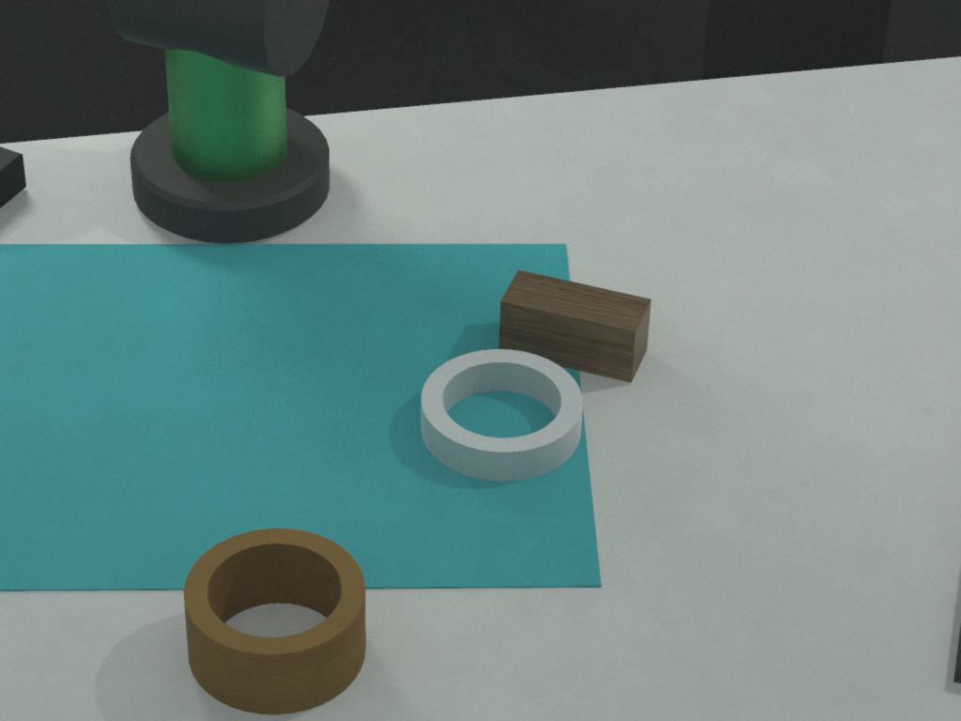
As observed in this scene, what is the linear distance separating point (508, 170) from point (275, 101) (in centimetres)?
19.6

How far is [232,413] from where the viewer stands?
156.6 cm

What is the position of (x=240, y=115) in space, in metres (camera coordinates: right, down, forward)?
(-0.166, -0.169, 1.679)

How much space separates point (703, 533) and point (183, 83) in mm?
488

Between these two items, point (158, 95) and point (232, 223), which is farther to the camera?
point (158, 95)

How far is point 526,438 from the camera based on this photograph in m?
1.52

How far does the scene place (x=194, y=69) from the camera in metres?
1.66

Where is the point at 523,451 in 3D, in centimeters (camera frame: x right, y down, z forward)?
(2.7, 5.6, 150.7)

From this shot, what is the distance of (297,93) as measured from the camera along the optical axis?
3.28 meters

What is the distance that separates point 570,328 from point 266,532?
28.5 centimetres

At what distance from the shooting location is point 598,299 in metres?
1.60

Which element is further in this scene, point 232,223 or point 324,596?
point 232,223

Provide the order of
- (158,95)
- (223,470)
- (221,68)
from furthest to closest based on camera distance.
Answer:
(158,95), (221,68), (223,470)

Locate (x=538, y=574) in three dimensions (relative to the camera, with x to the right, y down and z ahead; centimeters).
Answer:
(3.5, 12.8, 145.5)

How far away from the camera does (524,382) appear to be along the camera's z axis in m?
1.58

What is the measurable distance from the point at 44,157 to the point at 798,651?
0.71m

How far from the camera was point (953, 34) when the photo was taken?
344.0 cm

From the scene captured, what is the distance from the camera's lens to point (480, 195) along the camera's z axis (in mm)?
1767

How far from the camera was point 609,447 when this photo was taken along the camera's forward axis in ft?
5.09

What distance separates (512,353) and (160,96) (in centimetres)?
177.8

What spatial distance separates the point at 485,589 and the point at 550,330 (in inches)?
8.68

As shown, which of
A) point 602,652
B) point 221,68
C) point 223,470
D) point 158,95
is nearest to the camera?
point 602,652
